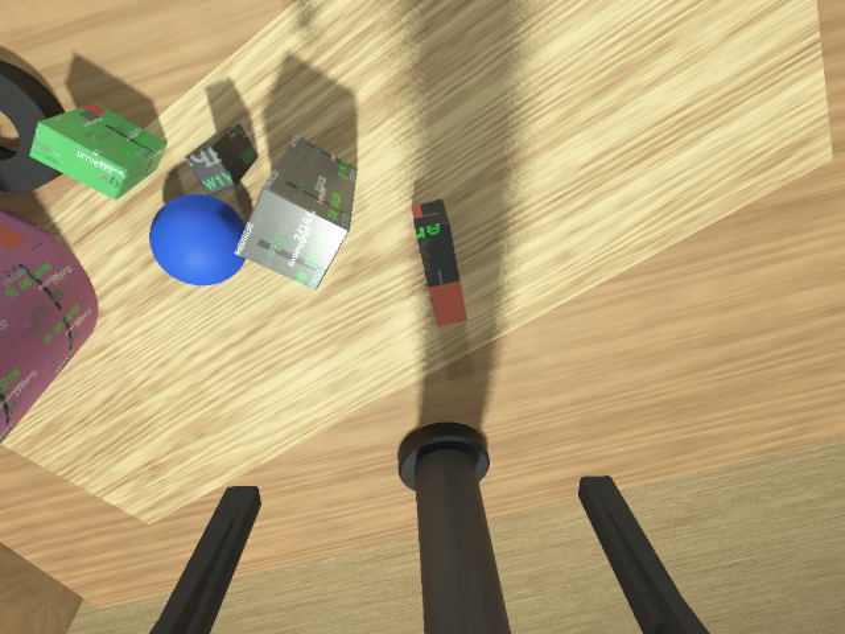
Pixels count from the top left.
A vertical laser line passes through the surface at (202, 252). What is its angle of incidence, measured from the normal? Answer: 22°
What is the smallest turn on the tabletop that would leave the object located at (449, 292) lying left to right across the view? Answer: 78°
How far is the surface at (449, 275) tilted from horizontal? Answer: 0°
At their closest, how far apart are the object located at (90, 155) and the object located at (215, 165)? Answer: 1.2 inches
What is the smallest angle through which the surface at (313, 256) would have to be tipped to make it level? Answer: 0°
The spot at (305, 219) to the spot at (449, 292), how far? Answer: 4.9 inches
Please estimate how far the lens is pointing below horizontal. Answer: 56°
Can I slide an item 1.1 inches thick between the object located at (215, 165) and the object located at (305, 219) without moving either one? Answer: no
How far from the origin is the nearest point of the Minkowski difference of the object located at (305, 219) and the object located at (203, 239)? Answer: 0.9 inches
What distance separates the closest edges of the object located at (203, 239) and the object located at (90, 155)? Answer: 0.7 inches
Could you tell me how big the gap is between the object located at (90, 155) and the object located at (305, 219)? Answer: 2.6 inches
